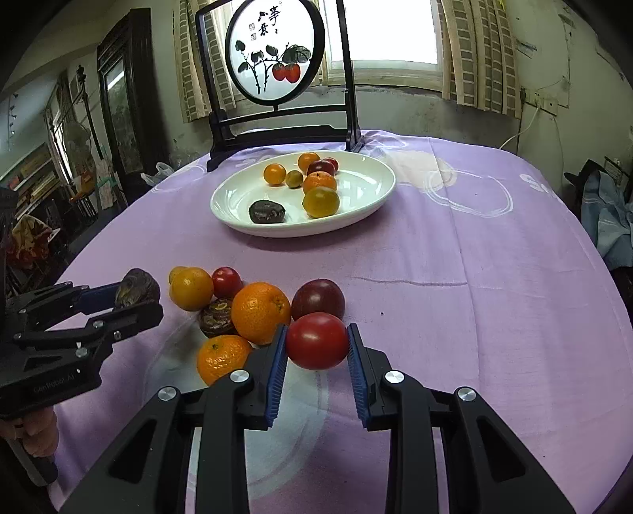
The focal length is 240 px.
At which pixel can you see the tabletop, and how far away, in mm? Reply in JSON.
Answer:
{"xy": [475, 277], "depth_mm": 199}

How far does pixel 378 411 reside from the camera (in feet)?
0.21

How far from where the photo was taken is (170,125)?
121.2 cm

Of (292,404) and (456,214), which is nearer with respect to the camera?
(292,404)

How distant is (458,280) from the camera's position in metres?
0.20

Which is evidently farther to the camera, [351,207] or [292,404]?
[351,207]

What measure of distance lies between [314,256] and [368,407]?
189 millimetres

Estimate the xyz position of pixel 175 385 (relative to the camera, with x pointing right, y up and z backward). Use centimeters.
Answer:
(-11.4, -9.3, -15.5)

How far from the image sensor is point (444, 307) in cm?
18.3

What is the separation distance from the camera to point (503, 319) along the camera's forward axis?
160 millimetres

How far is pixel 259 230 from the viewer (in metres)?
0.24

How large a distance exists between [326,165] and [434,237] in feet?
0.60

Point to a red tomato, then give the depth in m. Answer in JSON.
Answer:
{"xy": [317, 340], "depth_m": 0.106}

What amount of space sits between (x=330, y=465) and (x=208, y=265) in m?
0.23

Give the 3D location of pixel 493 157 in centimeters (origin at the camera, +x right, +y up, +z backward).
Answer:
(38.9, 24.9, -39.5)

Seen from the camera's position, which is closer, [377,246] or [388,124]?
[377,246]

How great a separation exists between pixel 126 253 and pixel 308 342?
36.5 cm

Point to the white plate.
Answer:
[371, 197]

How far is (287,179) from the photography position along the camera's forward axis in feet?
1.14

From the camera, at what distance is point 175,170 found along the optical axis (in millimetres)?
1323
